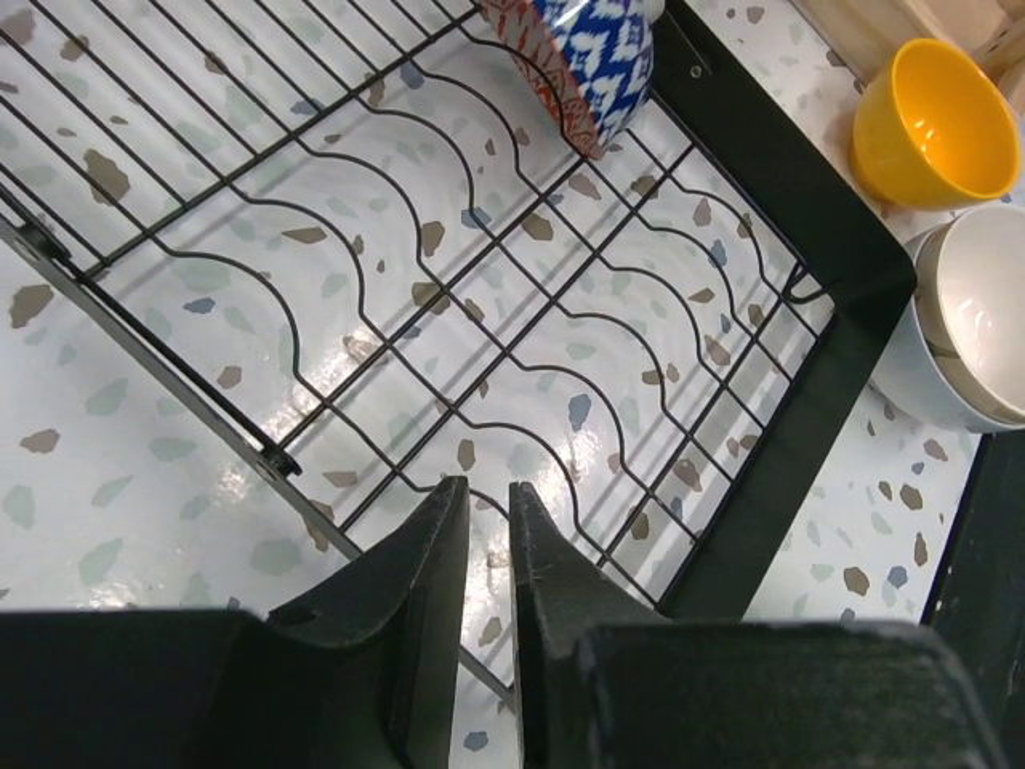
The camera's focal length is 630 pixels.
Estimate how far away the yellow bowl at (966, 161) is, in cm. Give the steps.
True size ≈ 11.0 cm
Edge pixels: (935, 40), (935, 209)
Size in pixels = 209 − 40 = 169 px
Depth = focal length × true size ÷ size in pixels = 630 × 11.0 ÷ 169 = 41.0 cm
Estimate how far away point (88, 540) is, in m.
0.22
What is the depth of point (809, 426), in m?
0.29
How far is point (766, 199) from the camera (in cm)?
34.0
